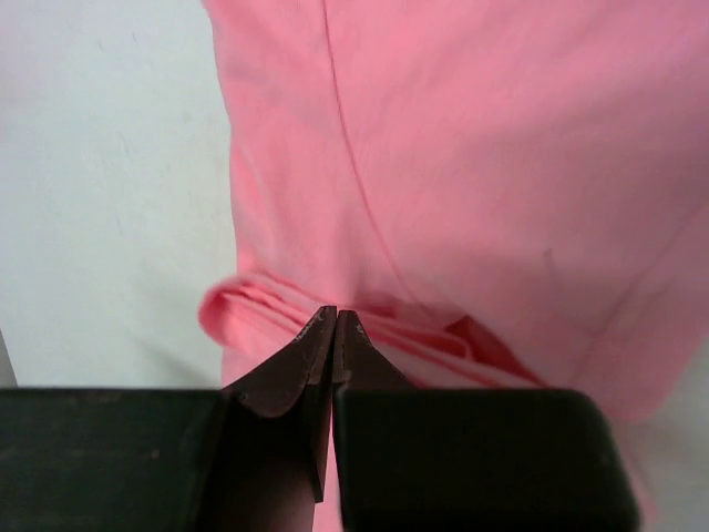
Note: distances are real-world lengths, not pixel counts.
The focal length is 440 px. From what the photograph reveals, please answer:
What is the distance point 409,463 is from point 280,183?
166 mm

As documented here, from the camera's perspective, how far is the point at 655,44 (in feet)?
0.350

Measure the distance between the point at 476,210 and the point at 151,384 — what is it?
31.7cm

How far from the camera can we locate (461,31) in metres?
0.132

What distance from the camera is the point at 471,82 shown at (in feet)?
0.443

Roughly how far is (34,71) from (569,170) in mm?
367

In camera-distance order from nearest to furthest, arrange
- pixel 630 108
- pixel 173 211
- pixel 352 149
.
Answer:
pixel 630 108
pixel 352 149
pixel 173 211

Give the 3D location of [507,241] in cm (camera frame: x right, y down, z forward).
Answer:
(4.9, -1.0, 14.0)

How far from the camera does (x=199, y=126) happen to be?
0.222 meters

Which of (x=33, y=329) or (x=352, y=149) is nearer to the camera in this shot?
(x=352, y=149)

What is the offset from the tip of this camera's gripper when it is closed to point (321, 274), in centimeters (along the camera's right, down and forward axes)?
(-0.8, -1.6, 3.4)

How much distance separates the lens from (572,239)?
0.130m

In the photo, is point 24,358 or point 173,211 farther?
point 24,358

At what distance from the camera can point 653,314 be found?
0.406ft

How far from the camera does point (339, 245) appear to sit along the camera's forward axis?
6.94 inches

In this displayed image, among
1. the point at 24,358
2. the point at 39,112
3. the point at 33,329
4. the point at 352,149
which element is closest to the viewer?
the point at 352,149

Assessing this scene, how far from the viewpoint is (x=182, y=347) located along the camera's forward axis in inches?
11.96

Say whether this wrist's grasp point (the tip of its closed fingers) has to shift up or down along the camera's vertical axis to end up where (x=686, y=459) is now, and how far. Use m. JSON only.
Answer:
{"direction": "down", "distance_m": 0.042}

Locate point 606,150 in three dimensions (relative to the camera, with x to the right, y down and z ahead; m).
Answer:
(0.070, -0.034, 0.119)

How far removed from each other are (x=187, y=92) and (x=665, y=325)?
8.92 inches

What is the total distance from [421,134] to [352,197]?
36 millimetres

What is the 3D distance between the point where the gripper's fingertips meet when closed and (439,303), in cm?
3.9

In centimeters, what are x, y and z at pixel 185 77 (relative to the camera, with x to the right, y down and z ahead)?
(-8.6, -9.9, 21.7)

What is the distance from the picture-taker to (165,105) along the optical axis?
234 millimetres

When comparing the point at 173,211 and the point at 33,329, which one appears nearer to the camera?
the point at 173,211

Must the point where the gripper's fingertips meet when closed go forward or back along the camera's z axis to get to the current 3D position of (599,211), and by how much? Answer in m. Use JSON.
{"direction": "back", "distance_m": 0.025}

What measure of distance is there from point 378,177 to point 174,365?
9.26 inches
